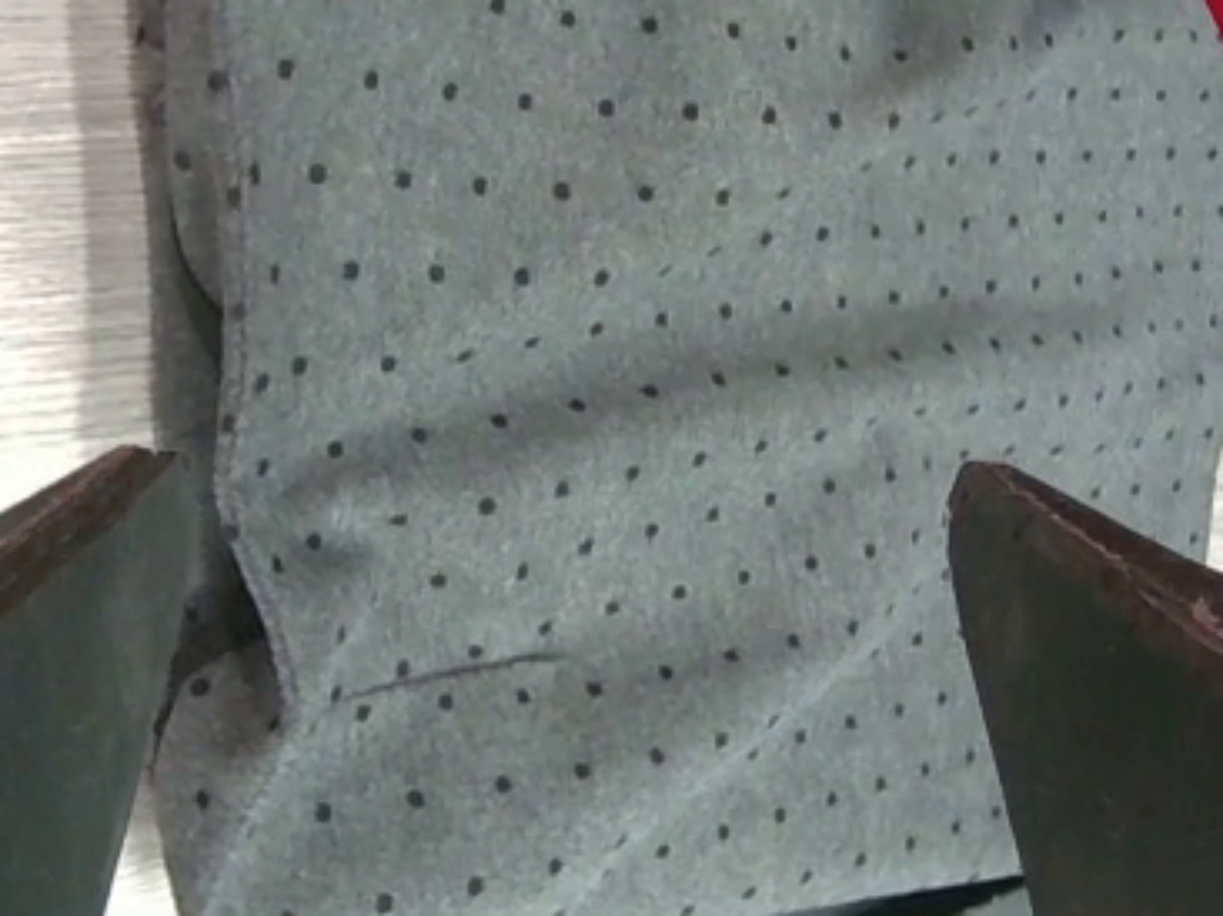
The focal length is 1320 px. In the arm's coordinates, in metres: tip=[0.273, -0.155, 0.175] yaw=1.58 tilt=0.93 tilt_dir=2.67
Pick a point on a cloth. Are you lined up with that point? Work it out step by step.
Cloth: at (706, 108)
Where the gripper would land, going straight down: (223, 369)
Error right in the image ≈ 0.121 m
Error up in the image ≈ 0.056 m
Image right, in the arm's axes = (cos(yaw), sin(yaw)) = (cos(1.58), sin(1.58)) = (-0.009, 1.000)
Image up, in the arm's axes = (-sin(yaw), cos(yaw)) = (-1.000, -0.009)
Move = error right · image right + error up · image up = 0.121 · (-0.009, 1.000) + 0.056 · (-1.000, -0.009) = (-0.057, 0.120) m
New position = tip + move = (0.273, -0.155) + (-0.057, 0.120) = (0.216, -0.035) m
Length of the move = √((-0.057)² + 0.120²) = 0.133 m
Lined up (within 0.02 m)? 0.133 ≥ 0.02, so no
